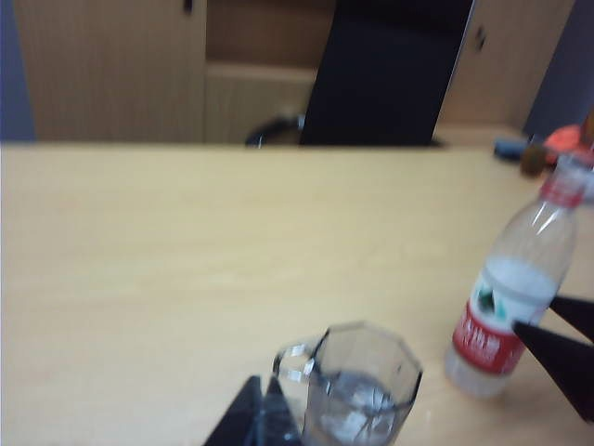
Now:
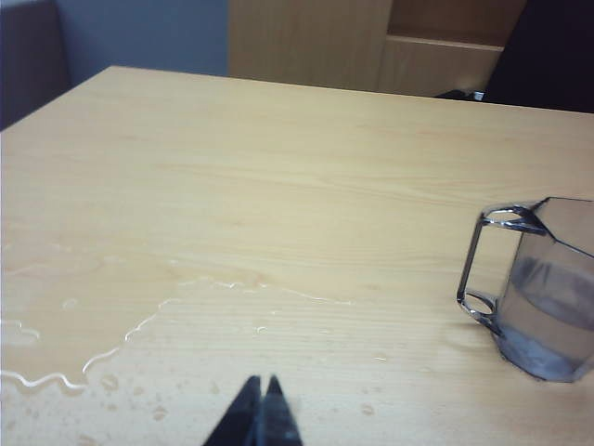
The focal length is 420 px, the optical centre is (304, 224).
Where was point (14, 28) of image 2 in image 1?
out of view
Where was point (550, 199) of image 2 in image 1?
[329, 333]
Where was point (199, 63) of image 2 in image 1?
out of view
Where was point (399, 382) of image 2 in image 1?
out of view
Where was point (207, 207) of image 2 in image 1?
[9, 357]
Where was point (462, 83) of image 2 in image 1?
[285, 111]
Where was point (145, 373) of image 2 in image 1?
out of view
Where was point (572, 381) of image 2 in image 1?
out of view
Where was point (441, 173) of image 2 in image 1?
[262, 250]
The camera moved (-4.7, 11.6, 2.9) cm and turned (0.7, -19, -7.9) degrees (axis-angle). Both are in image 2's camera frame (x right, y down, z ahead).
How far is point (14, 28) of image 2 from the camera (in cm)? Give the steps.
Same point in image 1: out of view, so can't triangulate
Depth by eye ≈ 148.0 cm
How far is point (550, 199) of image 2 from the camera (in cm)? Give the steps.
Same point in image 1: (329, 333)
Lens distortion: small
Corrected for the turn = (329, 333) rotated by (-0.7, 19, 7.9) degrees = (459, 359)
Parallax in y = 359 - 199 = 160 px
Pixels from centre = 359 - 224 = 135 px
Depth = (focal length · move down - pixels from centre · move ahead) / parallax = (420 · 11.6 - 135 · 2.9) / 160 = (4872 - 391.5) / 160 = 4480.5 / 160 = 28.0 cm
